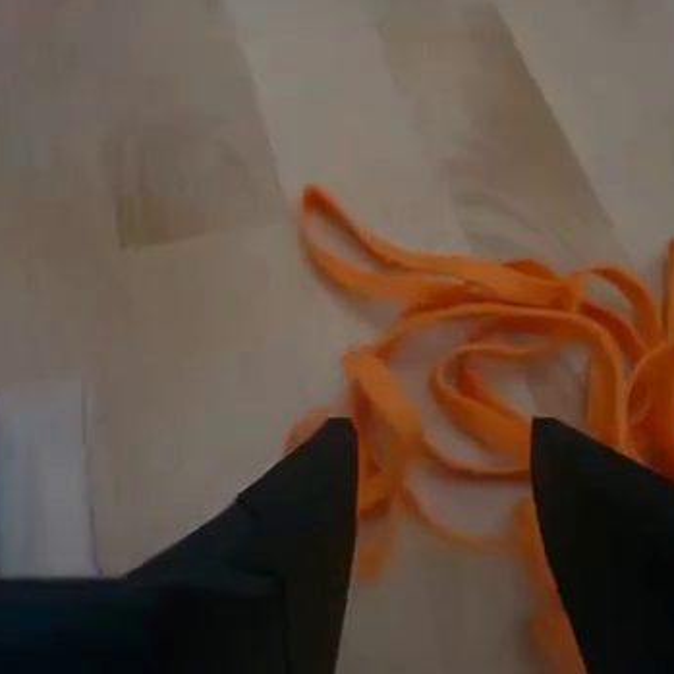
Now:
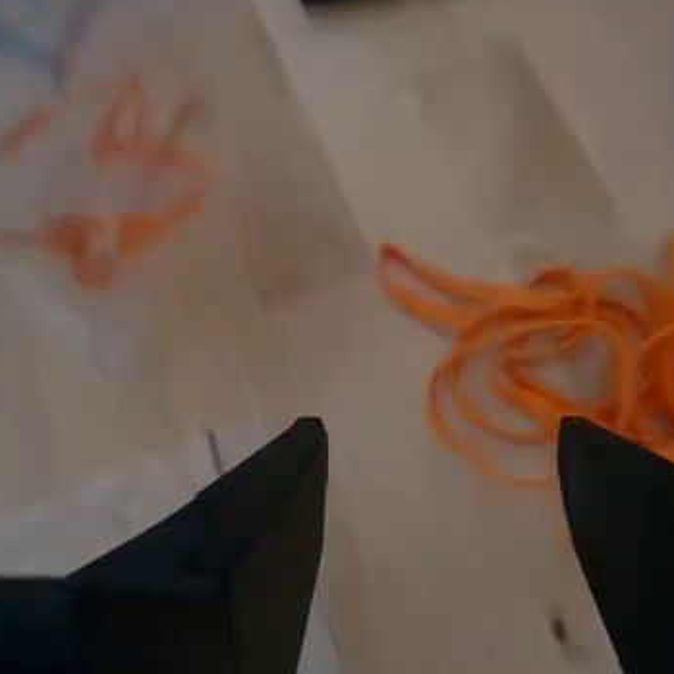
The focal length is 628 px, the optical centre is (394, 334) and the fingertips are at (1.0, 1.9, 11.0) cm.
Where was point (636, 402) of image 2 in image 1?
[626, 432]
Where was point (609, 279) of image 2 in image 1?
[592, 280]
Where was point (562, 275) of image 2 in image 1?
[537, 264]
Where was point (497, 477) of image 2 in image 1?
[433, 529]
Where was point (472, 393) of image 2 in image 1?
[407, 391]
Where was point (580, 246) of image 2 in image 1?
[551, 238]
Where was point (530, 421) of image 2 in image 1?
[480, 448]
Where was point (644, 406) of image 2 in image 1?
[635, 439]
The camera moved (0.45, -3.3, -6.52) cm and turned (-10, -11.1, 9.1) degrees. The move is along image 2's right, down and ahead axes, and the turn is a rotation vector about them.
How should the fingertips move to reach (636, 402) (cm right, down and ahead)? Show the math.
Same point in image 1: (626, 432)
Lens distortion: small
With the camera's turn undone = (626, 432) rotated by (10, 11.1, -9.1) degrees = (780, 274)
Parallax in x = 780 − 636 = 144 px
Pixels from centre = 780 − 394 = 386 px
Depth = (focal length × move right − pixels from centre × move ahead) / parallax = (628 × 0.45 − 386 × (-6.52)) / 144 = (282.6 − (-2516.72)) / 144 = 2799.32 / 144 = 19.4 cm
Right of the camera = (x − centre x) × depth / focal length = (636 − 394) × 19.4 / 628 = 7.5 cm
Down from the camera = (y − centre y) × depth / focal length = (402 − 334) × 19.4 / 628 = 2.1 cm
Offset = (right, down, depth) − fingertips = (7.5, 2.1, 19.4) − (1.0, 1.9, 11.0) = (6.5, 0.2, 8.4) cm
If I closed now, would that point be between the fingertips? no
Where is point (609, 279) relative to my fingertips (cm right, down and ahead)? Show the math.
Same point in image 1: (592, 280)
Lens distortion: small
With the camera's turn undone = (592, 280) rotated by (10, 11.1, -9.1) degrees = (725, 112)
Parallax in y = 112 − 279 = -167 px
Pixels from centre = 112 − 334 = -222 px
Depth = (focal length × move down − pixels from centre × move ahead) / parallax = (628 × (-3.3) − (-222) × (-6.52)) / (-167) = (-2072.4 − 1447.44) / (-167) = -3519.84 / (-167) = 21.1 cm
Right of the camera = (x − centre x) × depth / focal length = (609 − 394) × 21.1 / 628 = 7.2 cm
Down from the camera = (y − centre y) × depth / focal length = (279 − 334) × 21.1 / 628 = -1.8 cm
Offset = (right, down, depth) − fingertips = (7.2, -1.8, 21.1) − (1.0, 1.9, 11.0) = (6.2, -3.7, 10.1) cm
If I closed now, would that point be between the fingertips? no
